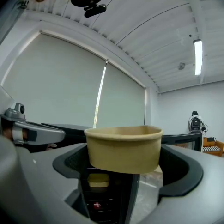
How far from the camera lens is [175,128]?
1.952m

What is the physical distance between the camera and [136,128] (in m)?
0.185

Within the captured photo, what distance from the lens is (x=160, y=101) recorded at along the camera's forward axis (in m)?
2.652

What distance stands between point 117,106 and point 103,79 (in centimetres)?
65.5

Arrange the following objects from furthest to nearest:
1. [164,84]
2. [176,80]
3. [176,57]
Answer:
1. [164,84]
2. [176,80]
3. [176,57]

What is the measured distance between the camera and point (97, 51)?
124.0cm

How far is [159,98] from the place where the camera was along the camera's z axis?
272.9cm

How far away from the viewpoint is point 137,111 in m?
2.005

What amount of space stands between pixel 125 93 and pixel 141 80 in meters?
0.882

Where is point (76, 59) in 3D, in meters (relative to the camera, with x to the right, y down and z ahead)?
(-0.698, -0.982, 1.090)

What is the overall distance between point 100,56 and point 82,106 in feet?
4.012

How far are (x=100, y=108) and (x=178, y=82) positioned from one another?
308.4cm

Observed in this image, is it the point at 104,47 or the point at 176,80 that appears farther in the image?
the point at 176,80

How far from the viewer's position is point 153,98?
2.368 metres

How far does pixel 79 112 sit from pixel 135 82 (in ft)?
6.121

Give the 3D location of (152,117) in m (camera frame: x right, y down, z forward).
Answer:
(1.373, 0.181, 2.138)

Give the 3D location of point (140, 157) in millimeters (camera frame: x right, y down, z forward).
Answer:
(33, 57, 73)

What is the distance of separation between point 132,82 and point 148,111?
1.115 meters

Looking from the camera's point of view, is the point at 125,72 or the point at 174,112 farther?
the point at 174,112

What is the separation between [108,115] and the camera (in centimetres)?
141.5

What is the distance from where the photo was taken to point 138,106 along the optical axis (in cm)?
206.9

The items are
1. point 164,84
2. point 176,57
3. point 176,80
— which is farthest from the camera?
point 164,84

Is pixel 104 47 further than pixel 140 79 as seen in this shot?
No
